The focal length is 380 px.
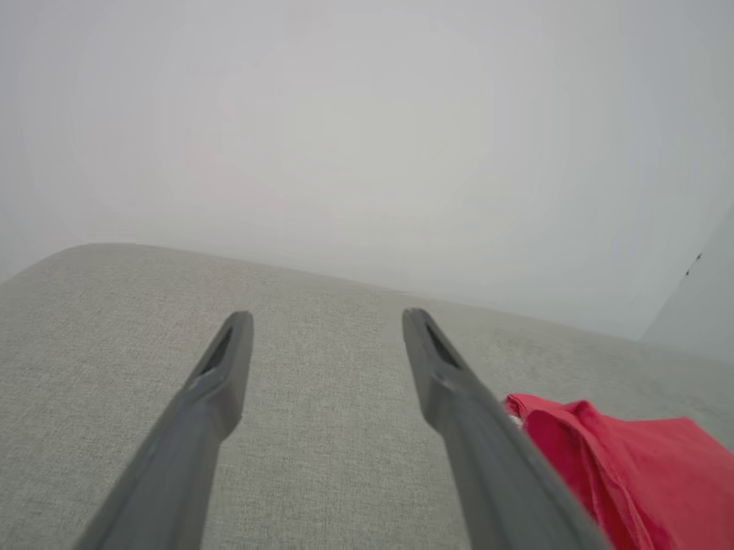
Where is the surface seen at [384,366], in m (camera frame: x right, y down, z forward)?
(0.015, 0.081, 0.342)

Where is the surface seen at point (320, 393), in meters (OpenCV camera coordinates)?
(-0.036, 0.092, 0.293)

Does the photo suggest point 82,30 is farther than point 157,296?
Yes

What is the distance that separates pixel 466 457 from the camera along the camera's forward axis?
0.231 ft

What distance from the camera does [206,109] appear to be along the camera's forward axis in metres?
0.54

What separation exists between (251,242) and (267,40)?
0.31m

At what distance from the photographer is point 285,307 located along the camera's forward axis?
0.40 m

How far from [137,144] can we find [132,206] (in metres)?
0.11

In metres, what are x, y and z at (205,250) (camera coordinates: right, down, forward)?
(-0.284, -0.044, 0.640)

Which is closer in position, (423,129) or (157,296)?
(157,296)

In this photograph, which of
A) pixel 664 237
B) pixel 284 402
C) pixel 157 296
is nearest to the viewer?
pixel 284 402

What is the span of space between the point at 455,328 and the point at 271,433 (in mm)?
247

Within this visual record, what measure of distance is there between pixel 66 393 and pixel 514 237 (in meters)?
0.66

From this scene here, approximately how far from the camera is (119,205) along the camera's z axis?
59.3 cm

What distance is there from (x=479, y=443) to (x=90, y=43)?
685 mm

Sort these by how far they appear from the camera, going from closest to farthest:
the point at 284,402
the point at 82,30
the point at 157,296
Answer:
the point at 284,402, the point at 157,296, the point at 82,30

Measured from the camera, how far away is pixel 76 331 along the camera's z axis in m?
0.30

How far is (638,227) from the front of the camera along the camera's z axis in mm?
705

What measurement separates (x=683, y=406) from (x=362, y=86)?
0.55 metres

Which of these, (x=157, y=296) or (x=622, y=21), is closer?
(x=157, y=296)

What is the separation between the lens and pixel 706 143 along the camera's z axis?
647mm

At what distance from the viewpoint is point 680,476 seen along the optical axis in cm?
25.3

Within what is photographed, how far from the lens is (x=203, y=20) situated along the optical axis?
481mm
